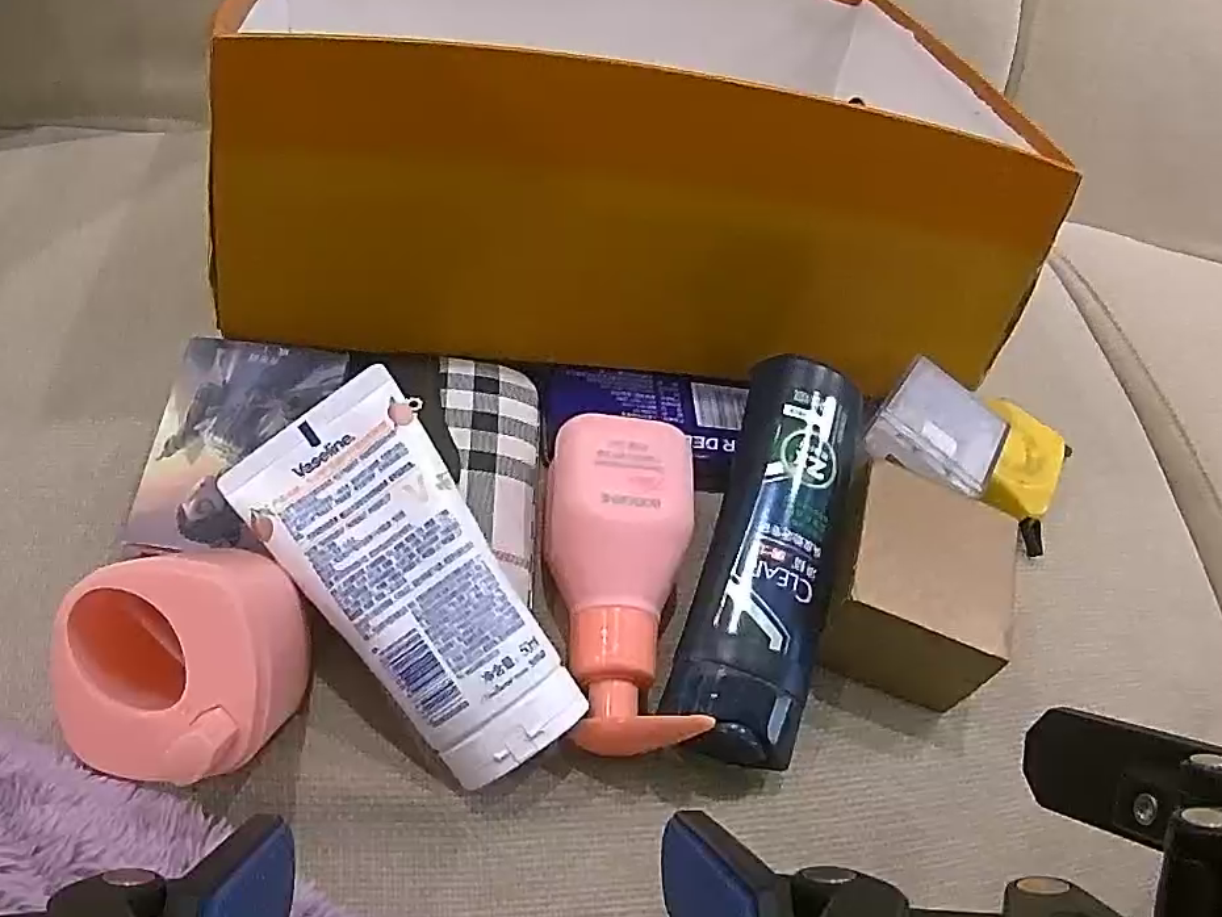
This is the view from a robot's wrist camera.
Q1. If the Vaseline tube located at (x=352, y=497) were slid sideways to the farther side edge of the photo, which edge would it reach, left or right?
A1. Right.

Q2. Pushing the Vaseline tube located at (x=352, y=497) from its left side in the image, would it travel toward the middle or the edge of the photo?
A2. The middle.

